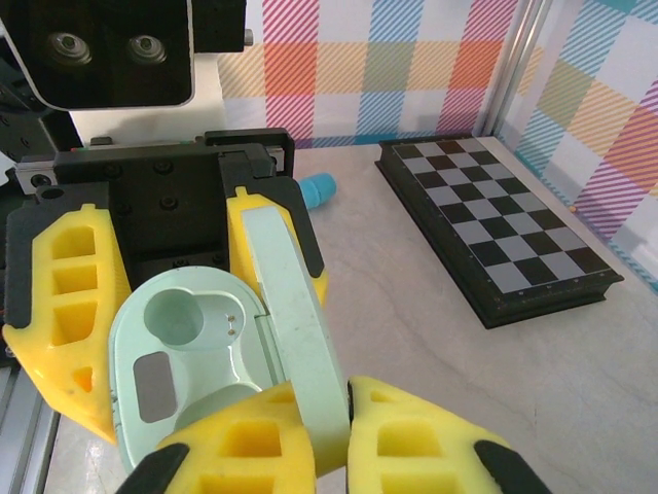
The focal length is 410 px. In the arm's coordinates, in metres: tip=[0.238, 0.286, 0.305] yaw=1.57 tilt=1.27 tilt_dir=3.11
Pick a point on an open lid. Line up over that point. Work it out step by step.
Open lid: at (298, 309)
Spot straight below the gripper: (330, 400)
Gap right in the image ≈ -0.009 m
Gap up in the image ≈ 0.002 m
Image right, in the arm's axes = (cos(yaw), sin(yaw)) = (cos(1.57), sin(1.57)) = (0.001, 1.000)
Image up, in the arm's axes = (-sin(yaw), cos(yaw)) = (-1.000, 0.001)
Move = gap right · image right + gap up · image up = -0.009 · (0.001, 1.000) + 0.002 · (-1.000, 0.001) = (-0.002, -0.009) m
Target = tip + move = (0.238, 0.286) + (-0.002, -0.009) = (0.236, 0.277) m
Length of the move = √((-0.002)² + (-0.009)²) = 0.009 m
Lined up before moving (within 0.02 m)? 0.009 < 0.02, so yes
